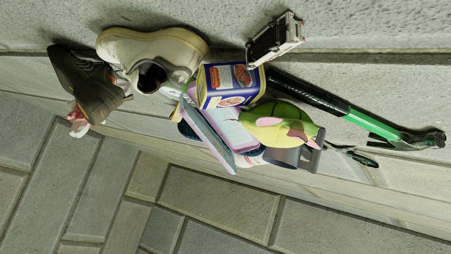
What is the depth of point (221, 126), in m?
0.620
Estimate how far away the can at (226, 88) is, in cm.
52.8
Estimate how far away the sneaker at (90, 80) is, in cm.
73.2
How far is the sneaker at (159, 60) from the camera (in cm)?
54.2
